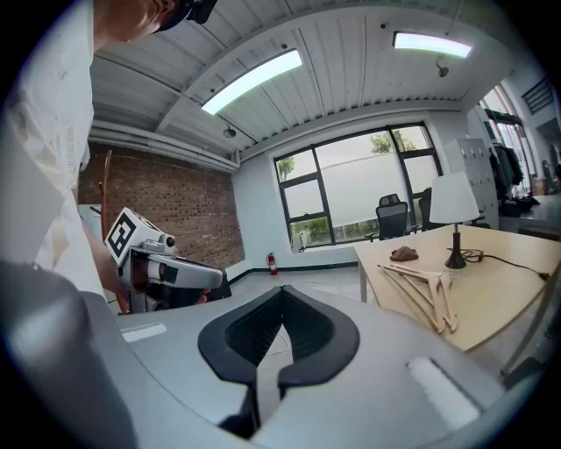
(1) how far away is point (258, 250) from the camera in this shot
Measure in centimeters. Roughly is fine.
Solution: Around 291 centimeters.
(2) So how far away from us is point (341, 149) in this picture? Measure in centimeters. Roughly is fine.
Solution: Around 246 centimeters.
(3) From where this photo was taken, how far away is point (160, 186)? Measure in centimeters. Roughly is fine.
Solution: Around 162 centimeters.
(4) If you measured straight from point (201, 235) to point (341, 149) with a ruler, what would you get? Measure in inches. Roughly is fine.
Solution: Around 131 inches.
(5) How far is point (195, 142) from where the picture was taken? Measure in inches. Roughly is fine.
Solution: Around 81 inches.
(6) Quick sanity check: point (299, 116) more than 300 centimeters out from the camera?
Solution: No.
